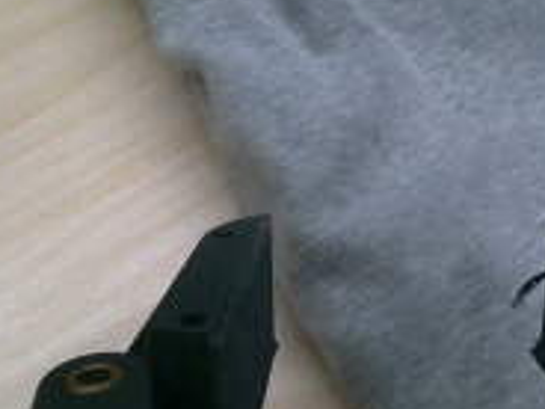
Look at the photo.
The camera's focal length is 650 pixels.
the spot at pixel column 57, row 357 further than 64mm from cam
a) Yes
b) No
a
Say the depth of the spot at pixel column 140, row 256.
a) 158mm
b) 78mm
a
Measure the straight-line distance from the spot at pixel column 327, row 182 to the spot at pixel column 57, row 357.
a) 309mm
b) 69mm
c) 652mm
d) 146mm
b
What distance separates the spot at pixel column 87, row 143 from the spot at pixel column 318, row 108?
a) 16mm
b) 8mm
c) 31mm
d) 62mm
d
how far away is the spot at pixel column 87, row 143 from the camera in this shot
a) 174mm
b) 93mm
a
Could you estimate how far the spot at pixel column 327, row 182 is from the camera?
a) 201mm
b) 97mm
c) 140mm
c
